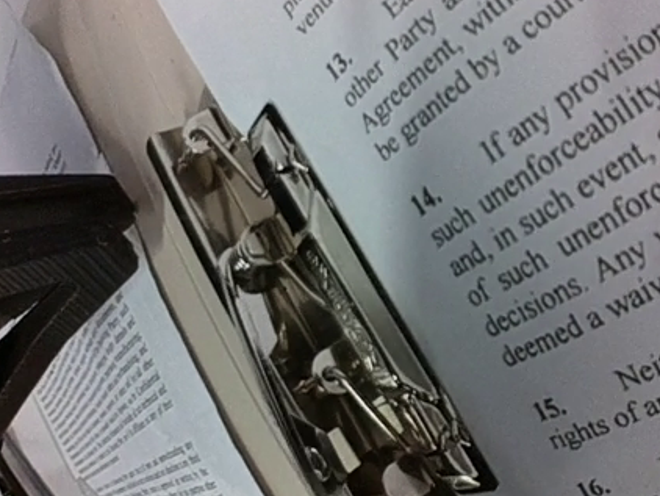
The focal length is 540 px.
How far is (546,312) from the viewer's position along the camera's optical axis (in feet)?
0.209

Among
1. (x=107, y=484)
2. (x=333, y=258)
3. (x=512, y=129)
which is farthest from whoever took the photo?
(x=107, y=484)

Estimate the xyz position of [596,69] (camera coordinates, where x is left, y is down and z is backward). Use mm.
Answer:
(-30, -21, -55)

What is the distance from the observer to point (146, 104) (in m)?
0.116

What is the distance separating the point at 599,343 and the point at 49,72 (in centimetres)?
17.6

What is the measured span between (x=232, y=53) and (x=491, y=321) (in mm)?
64

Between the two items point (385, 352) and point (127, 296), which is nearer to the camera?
point (385, 352)

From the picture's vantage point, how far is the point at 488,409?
0.072 meters

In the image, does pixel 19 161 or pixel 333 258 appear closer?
pixel 333 258

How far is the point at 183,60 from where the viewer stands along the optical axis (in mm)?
102

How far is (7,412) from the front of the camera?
0.424 ft

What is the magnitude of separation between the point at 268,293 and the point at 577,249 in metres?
0.053

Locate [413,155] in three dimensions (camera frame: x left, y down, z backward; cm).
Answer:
(-1.1, -1.2, -7.1)

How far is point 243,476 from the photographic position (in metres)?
0.127

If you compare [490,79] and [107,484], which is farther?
[107,484]

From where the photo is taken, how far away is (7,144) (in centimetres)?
20.7

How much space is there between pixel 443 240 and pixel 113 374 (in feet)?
0.471

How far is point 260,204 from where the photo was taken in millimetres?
92

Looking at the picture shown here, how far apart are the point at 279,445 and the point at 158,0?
10.1 cm

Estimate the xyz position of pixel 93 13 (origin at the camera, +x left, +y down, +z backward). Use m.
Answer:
(0.066, -0.065, -0.130)

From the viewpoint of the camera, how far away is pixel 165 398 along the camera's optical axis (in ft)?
0.481

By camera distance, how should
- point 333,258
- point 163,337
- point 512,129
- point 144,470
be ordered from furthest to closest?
1. point 144,470
2. point 163,337
3. point 333,258
4. point 512,129

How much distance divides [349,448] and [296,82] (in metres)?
0.062
